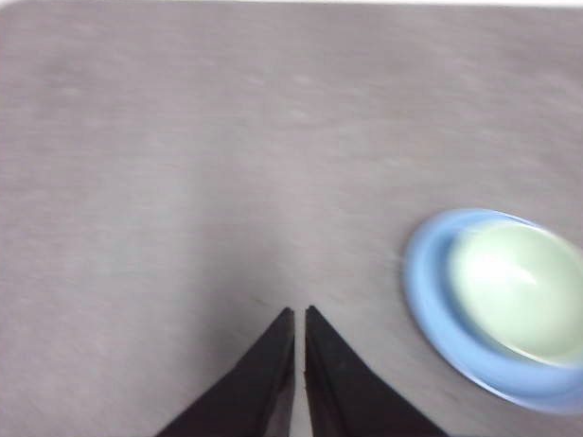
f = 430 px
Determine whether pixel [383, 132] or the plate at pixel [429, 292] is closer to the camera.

the plate at pixel [429, 292]

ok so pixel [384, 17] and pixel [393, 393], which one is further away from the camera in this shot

pixel [384, 17]

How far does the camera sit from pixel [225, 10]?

about 68.6 centimeters

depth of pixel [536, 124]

about 58.6 centimeters

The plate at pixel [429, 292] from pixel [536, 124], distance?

about 33.1 centimeters

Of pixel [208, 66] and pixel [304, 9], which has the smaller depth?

pixel [208, 66]

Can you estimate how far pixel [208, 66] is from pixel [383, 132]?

about 26.1 centimeters

